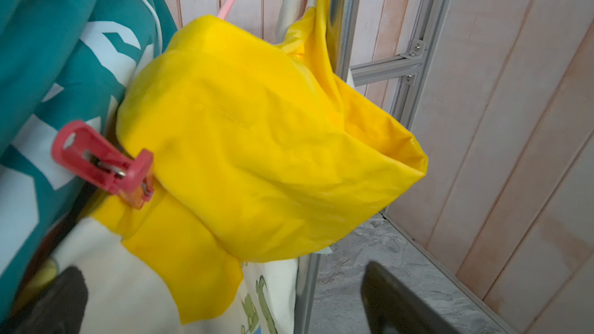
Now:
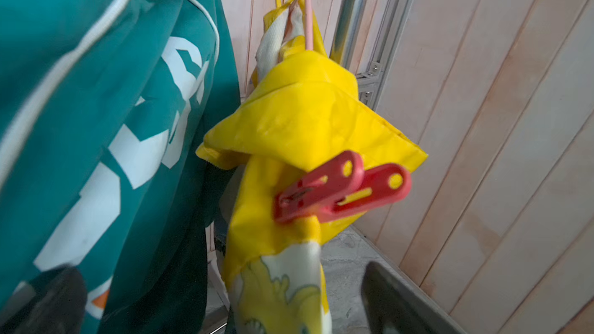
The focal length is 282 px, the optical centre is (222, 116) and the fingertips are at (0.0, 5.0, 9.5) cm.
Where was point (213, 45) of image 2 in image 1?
[154, 27]
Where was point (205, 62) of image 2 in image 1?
[148, 45]
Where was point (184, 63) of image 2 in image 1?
[113, 46]
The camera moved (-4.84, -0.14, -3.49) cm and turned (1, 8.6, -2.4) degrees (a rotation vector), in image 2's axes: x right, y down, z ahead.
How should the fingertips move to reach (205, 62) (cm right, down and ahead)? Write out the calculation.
Match in image 1: (148, 45)
Lens distortion: small
With the camera's turn undone = (148, 45) rotated by (-1, -8.6, 2.4) degrees = (104, 43)
Disparity in x = 104 - 205 = -101 px
Pixels from centre = 104 - 222 = -118 px
Depth = (focal length * move right - pixels from centre * move ahead) / disparity = (282 * (-4.84) - (-118) * (-3.49)) / (-101) = (-1364.88 - 411.82) / (-101) = -1776.7 / (-101) = 17.6 cm
Right of the camera ≈ -1.0 cm
Down from the camera ≈ -3.2 cm
Offset = (right, down, depth) - fingertips = (-1.0, -3.2, 17.6) - (0.0, 5.0, 9.5) = (-1.0, -8.2, 8.1) cm
Between the fingers? no
